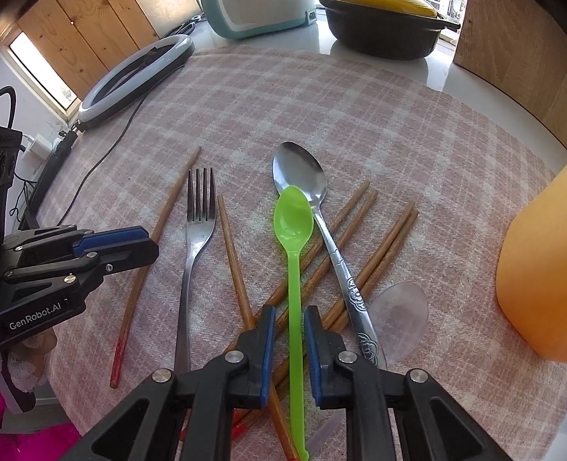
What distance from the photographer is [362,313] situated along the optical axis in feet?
0.39

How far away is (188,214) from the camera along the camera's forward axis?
6.57 inches

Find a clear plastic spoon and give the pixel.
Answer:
(398, 320)

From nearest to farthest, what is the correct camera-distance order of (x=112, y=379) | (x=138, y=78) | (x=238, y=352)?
(x=238, y=352) → (x=112, y=379) → (x=138, y=78)

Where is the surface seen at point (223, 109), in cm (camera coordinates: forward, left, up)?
(21.0, 6.0, 12.3)

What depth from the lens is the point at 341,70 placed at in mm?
210

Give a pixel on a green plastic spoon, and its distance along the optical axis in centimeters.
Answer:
(294, 251), 13.6 centimeters

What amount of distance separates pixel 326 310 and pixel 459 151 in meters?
0.17

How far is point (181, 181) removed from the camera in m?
0.18

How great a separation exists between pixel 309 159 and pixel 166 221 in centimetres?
11.9

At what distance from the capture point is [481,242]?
0.12m

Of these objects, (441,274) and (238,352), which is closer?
(238,352)

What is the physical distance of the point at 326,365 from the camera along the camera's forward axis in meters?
0.07

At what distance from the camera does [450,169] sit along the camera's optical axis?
148 millimetres

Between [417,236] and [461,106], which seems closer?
[417,236]

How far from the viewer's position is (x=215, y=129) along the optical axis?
0.655 feet

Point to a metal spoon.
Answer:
[303, 174]

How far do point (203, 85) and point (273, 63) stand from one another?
89mm

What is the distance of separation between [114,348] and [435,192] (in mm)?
279

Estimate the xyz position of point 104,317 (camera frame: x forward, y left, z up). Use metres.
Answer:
(0.151, 0.157, -0.072)
